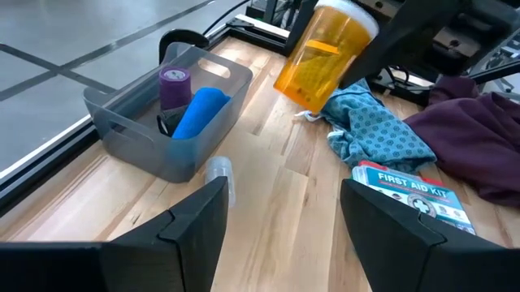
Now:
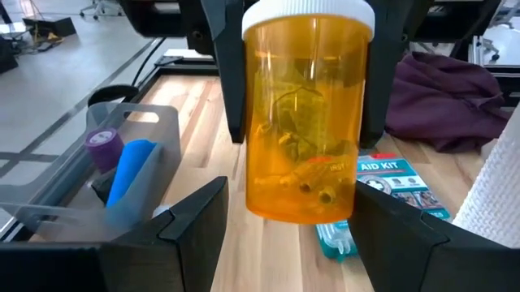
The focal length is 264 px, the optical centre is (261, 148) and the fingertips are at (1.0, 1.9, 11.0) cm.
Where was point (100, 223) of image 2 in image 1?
[162, 151]
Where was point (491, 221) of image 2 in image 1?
out of view
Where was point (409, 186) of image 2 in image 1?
[453, 217]
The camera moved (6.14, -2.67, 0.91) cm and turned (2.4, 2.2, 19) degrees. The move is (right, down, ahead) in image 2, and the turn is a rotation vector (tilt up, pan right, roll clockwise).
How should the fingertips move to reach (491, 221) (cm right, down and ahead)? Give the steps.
Match in image 1: out of view, so can't triangulate
Depth by eye ≈ 16.5 cm
Right of the camera ≈ 14.5 cm
Down from the camera ≈ 4.7 cm
From the fingertips = (right, down, depth) - fingertips = (14.5, 4.7, 16.5) - (1.0, 1.9, 11.0) = (13.5, 2.8, 5.5) cm
Would closing now pinch that exact spot? no
